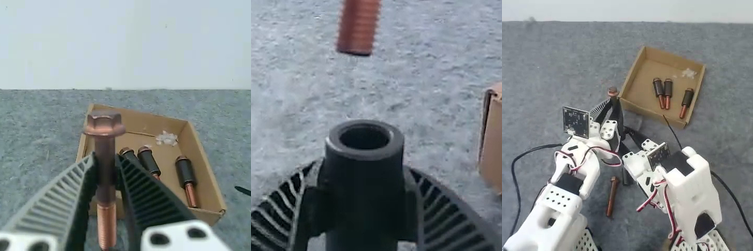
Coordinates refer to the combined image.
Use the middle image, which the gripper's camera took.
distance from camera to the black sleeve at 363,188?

11.0 centimetres

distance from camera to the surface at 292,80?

28.9 centimetres

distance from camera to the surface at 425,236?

9.7 centimetres

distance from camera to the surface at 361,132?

12.0 centimetres

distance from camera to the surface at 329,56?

31.9 centimetres

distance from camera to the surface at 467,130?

23.9 centimetres

